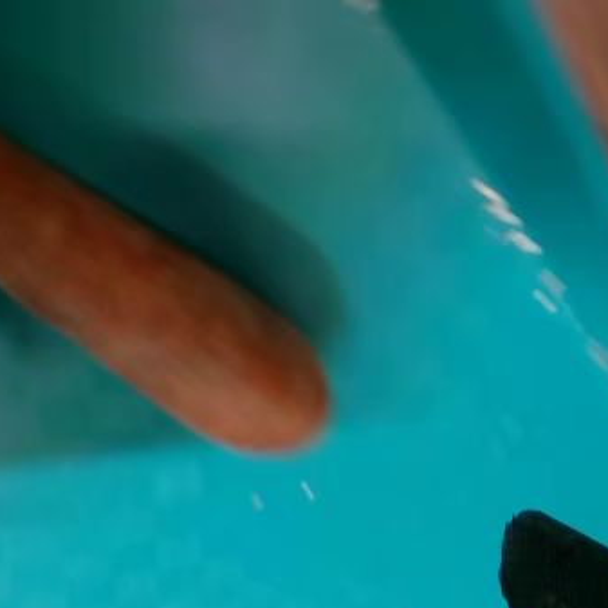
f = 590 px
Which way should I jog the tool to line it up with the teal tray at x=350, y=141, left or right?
right
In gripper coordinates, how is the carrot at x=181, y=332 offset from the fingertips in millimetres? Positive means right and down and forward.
[-6, -29, +14]
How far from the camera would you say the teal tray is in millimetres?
112
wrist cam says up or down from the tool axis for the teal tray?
up
